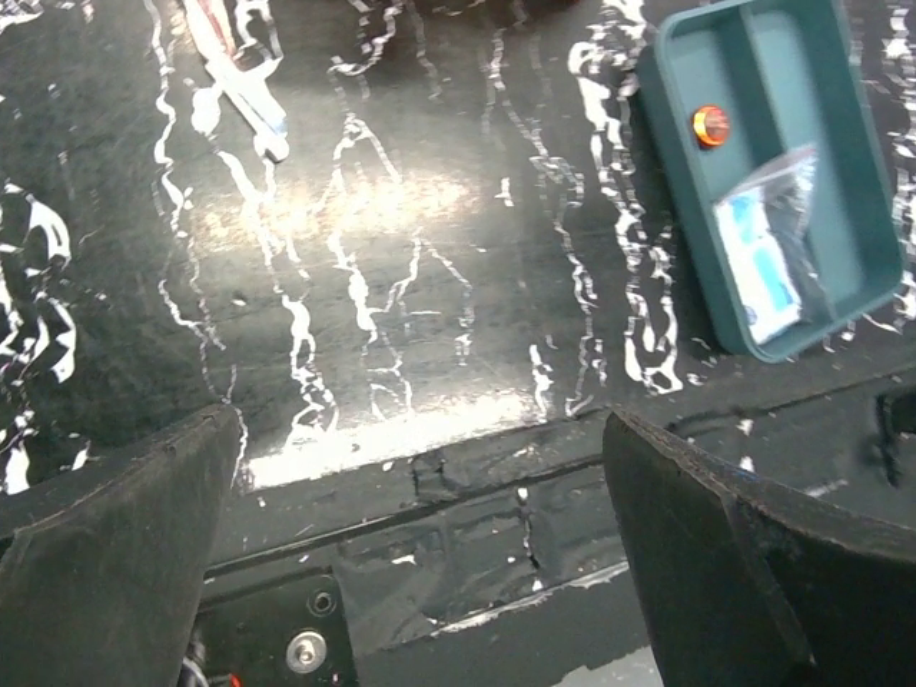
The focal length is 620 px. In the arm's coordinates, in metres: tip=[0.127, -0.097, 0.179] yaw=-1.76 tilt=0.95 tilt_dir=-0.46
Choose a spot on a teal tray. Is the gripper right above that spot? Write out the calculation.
Teal tray: at (747, 56)
Where the gripper would land: (301, 392)
Offset right in the picture ~ 0.273 m
Offset up in the picture ~ 0.208 m
Picture right, in the arm's axes = (cos(yaw), sin(yaw)) = (cos(-1.76), sin(-1.76)) = (-0.188, -0.982)
Picture up, in the arm's axes = (-sin(yaw), cos(yaw)) = (0.982, -0.188)
Move = offset right * picture right + offset up * picture up = 0.273 * (-0.188, -0.982) + 0.208 * (0.982, -0.188) = (0.153, -0.307) m
Goal = tip + move = (0.127, -0.097) + (0.153, -0.307) = (0.280, -0.404) m
Distance to move = sqrt(0.153**2 + (-0.307)**2) = 0.343 m
Lined up (within 0.02 m)? 0.343 >= 0.02, so no
